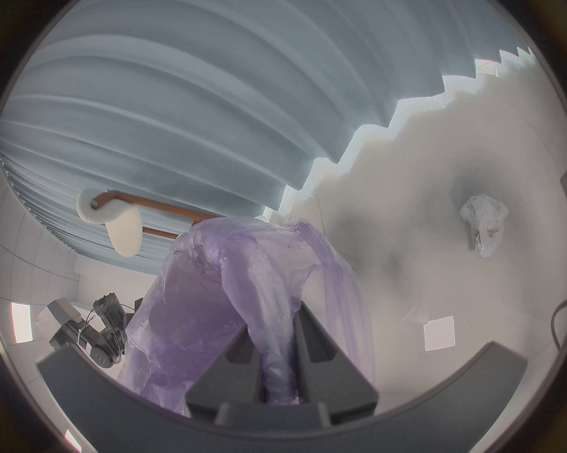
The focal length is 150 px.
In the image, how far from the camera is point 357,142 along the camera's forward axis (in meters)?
0.497

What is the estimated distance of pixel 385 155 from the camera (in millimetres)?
400

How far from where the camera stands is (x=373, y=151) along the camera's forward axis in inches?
17.23

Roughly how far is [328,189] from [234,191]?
0.382 m

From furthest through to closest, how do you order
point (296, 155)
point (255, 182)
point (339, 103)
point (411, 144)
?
point (255, 182), point (296, 155), point (339, 103), point (411, 144)

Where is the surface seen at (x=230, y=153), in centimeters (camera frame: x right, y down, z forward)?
(-17.1, -24.2, 45.6)

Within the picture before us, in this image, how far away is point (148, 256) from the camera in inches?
59.60

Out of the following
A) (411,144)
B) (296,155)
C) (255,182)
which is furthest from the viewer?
(255,182)

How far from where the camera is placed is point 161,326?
0.424 ft

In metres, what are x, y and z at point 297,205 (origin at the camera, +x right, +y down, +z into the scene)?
(0.067, -0.100, 0.684)

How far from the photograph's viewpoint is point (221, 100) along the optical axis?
0.359 metres

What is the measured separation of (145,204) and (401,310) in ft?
2.475

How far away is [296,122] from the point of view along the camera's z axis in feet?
1.253

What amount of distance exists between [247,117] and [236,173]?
232 millimetres

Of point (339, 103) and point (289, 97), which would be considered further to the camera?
point (339, 103)

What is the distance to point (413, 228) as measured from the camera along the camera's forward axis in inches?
12.07

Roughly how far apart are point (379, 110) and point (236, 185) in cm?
58.2

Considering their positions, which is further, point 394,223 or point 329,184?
point 329,184

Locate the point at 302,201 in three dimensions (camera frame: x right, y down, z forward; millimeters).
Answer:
(87, -113, 664)

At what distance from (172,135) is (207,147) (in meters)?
0.141

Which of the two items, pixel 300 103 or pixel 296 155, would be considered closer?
pixel 300 103

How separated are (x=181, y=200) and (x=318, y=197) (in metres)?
0.624

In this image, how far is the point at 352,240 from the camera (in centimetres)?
43.5
